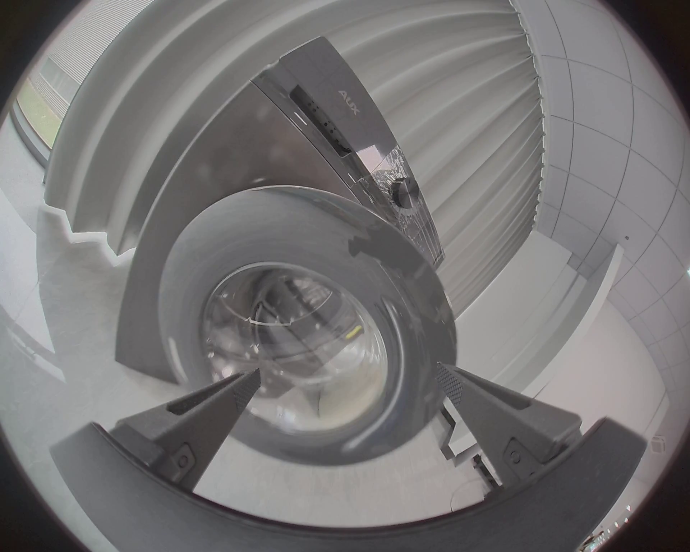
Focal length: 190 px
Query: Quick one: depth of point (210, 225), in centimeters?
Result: Looks like 20.3 cm.
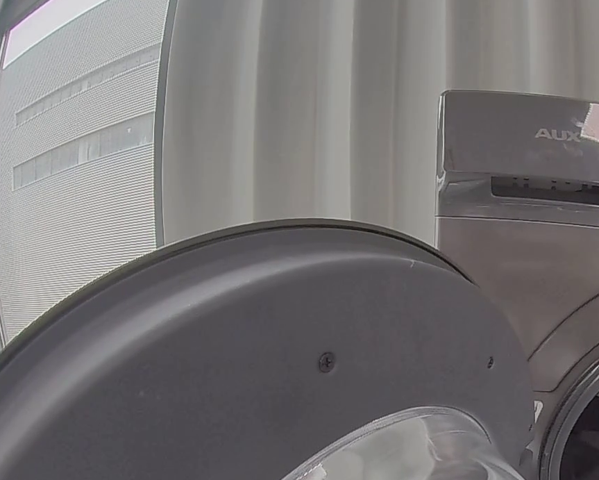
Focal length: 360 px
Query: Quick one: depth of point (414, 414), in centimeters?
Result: Looks like 15.2 cm.
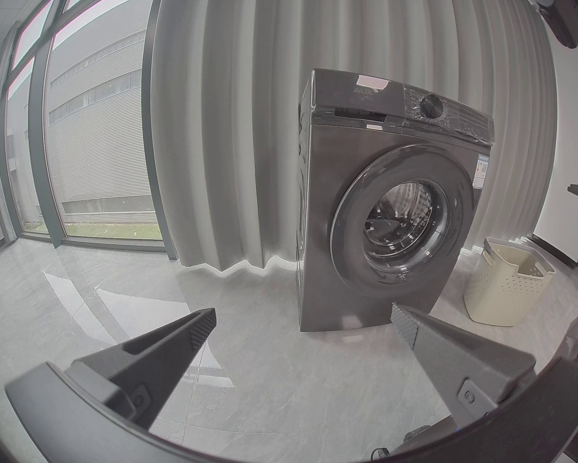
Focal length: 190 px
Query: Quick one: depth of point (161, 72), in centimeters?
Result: Looks like 53.5 cm.
